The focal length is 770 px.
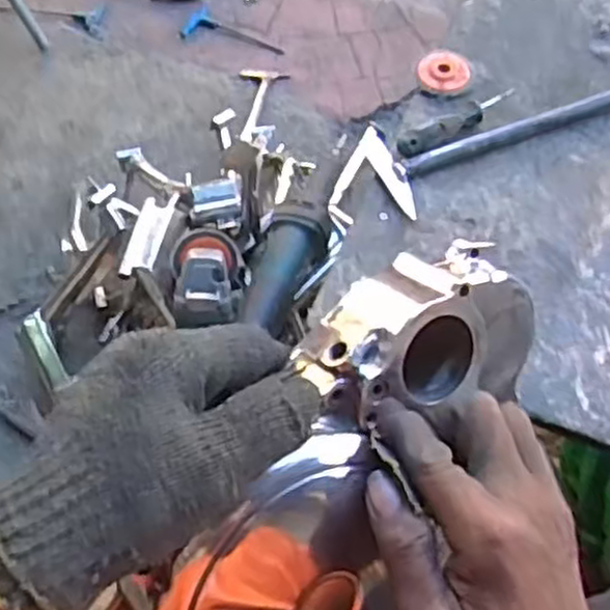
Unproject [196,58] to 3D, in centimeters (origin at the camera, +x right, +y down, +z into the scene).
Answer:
(-21.4, -48.4, 148.1)

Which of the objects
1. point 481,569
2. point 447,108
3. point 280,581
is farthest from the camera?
point 447,108

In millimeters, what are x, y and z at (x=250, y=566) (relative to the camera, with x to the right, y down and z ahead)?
(-27, 130, 417)

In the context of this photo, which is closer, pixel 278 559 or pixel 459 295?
pixel 459 295

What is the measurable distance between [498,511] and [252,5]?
1445 millimetres

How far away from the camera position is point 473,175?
0.853m

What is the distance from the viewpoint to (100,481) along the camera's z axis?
0.320 metres

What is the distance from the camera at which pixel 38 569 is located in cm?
31.0

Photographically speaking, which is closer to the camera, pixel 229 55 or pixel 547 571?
pixel 547 571

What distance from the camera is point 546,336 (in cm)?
74.8

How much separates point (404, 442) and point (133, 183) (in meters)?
0.969

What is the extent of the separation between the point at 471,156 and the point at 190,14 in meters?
0.926

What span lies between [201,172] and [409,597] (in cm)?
107.2

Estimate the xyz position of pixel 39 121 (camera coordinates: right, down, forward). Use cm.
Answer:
(-48.7, -33.7, 141.2)

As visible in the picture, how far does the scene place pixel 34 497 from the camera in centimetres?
32.0

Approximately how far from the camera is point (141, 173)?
3.975 feet

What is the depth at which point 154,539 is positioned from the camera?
1.059ft

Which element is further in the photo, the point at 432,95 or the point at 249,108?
the point at 249,108

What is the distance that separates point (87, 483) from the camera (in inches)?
12.59

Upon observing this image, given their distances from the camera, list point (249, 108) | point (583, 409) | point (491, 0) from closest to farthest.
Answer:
1. point (583, 409)
2. point (491, 0)
3. point (249, 108)

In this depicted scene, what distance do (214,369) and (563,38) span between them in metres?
0.832

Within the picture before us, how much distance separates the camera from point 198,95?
4.648ft

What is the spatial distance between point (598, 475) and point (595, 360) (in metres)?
0.353
